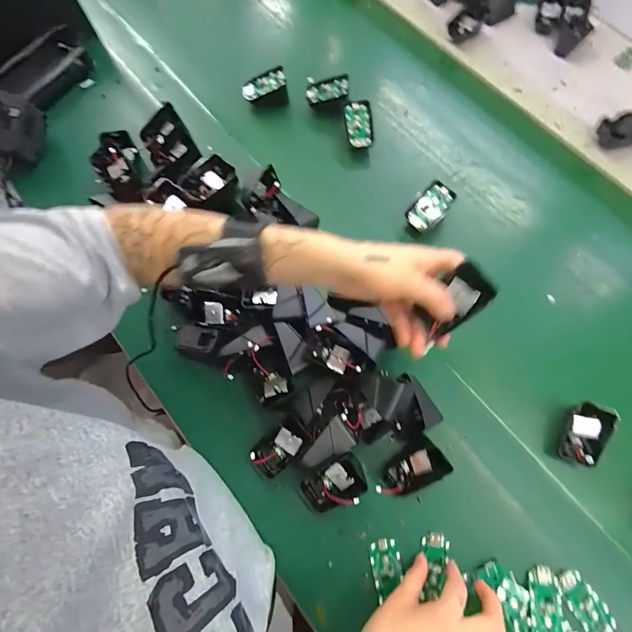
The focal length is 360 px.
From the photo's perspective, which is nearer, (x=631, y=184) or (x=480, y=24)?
(x=631, y=184)

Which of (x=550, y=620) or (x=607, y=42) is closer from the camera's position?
(x=550, y=620)

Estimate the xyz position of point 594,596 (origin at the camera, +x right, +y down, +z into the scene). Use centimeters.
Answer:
(28.4, 28.6, 30.6)

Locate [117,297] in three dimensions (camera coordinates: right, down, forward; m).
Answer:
(-0.170, -0.013, 0.336)

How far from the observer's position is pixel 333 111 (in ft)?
1.97

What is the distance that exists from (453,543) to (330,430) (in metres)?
0.18

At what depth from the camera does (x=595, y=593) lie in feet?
1.01

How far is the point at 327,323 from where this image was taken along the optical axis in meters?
0.42

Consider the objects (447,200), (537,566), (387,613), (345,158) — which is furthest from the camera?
(345,158)

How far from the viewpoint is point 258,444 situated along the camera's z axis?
39.3cm

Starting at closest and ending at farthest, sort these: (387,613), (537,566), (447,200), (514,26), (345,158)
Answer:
(387,613) → (537,566) → (447,200) → (345,158) → (514,26)

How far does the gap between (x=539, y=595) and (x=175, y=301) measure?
53.1 cm

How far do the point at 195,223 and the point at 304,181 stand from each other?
0.34 m

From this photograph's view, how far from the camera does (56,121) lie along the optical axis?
703 mm

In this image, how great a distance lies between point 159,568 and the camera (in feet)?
0.72

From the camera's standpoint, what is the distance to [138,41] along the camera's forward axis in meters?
0.72

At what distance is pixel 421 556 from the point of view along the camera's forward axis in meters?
0.34

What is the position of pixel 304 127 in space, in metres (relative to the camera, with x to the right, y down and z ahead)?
(-0.013, -0.304, 0.633)

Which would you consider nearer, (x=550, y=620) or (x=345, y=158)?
(x=550, y=620)

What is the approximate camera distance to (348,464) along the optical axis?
1.196 feet

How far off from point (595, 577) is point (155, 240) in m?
0.55

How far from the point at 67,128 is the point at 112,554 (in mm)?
739

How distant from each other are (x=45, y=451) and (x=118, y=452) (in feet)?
0.14
